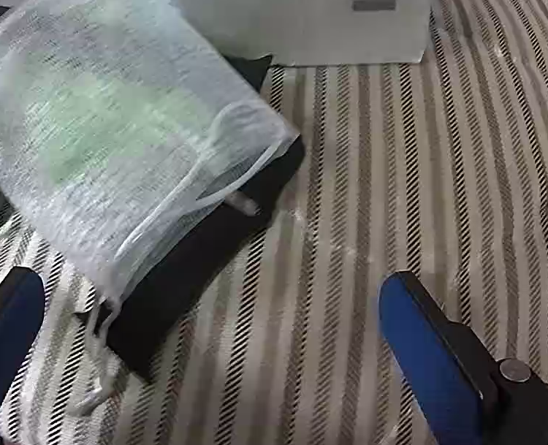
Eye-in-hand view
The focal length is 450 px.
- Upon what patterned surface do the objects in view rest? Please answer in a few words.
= On a striped fabric.
- Estimate depth: the black pouch at pixel 195,275. [millimetres]
= 133
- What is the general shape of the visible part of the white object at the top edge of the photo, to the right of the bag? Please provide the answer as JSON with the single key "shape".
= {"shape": "rectangular"}
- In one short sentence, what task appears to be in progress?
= The gripper appears to be handling or approaching a pale drawstring bag on a striped cloth.
